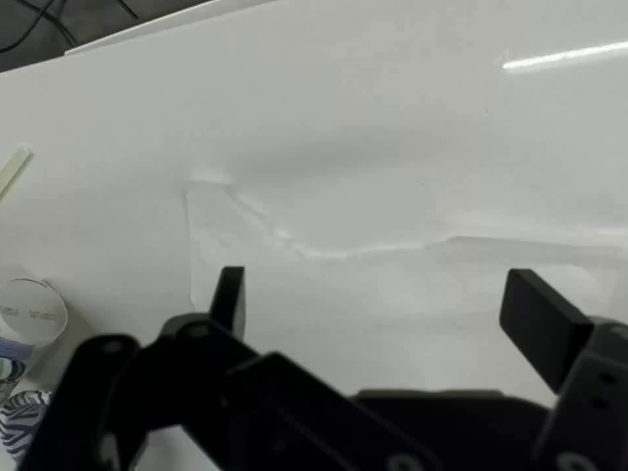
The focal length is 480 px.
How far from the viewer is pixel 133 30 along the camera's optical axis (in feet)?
1.082

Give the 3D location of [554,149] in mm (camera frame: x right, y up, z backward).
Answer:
(136, 49, -283)

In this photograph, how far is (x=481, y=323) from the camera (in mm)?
334

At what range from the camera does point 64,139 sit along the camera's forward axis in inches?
13.32

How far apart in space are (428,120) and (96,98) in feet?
0.726

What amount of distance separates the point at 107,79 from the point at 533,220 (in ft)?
0.945

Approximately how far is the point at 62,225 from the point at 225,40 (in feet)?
0.658

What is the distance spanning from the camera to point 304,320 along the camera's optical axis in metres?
0.364

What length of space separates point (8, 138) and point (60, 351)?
205 millimetres

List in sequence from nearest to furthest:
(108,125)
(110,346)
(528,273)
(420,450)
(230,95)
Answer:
(420,450)
(110,346)
(528,273)
(230,95)
(108,125)

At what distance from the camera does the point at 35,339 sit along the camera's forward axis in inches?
14.43

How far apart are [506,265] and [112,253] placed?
28.8 cm

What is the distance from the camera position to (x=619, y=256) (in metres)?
0.299

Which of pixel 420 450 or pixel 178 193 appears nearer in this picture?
pixel 420 450

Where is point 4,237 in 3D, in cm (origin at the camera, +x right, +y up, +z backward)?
(-26.2, -0.1, -38.9)

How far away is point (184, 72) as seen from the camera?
30.3 cm

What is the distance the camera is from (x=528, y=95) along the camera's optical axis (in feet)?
0.902

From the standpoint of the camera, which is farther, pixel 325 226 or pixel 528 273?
pixel 325 226

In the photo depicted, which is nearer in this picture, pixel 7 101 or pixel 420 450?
pixel 420 450

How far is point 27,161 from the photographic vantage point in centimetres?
35.2

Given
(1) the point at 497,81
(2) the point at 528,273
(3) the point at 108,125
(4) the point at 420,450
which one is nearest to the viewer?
(4) the point at 420,450

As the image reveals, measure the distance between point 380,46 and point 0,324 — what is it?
338mm

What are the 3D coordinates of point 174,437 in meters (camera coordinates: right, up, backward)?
(-0.132, -0.192, -0.447)
